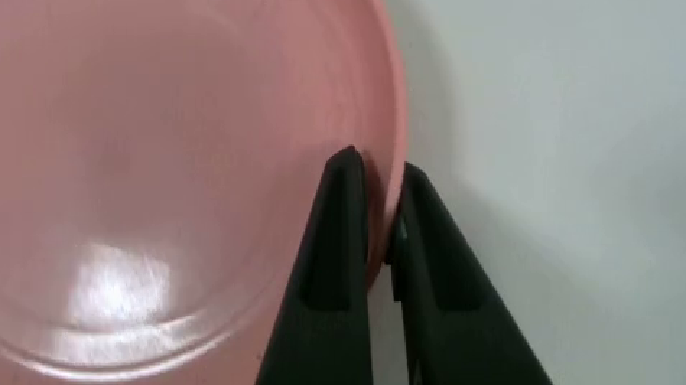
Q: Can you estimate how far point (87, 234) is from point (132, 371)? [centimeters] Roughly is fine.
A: 5 centimeters
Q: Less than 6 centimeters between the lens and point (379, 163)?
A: no
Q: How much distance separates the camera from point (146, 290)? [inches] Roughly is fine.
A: 6 inches
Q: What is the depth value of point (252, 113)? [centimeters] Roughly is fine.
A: 15 centimeters
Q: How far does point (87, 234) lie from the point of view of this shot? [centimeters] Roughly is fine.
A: 15 centimeters
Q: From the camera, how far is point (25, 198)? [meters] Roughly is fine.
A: 0.16 meters
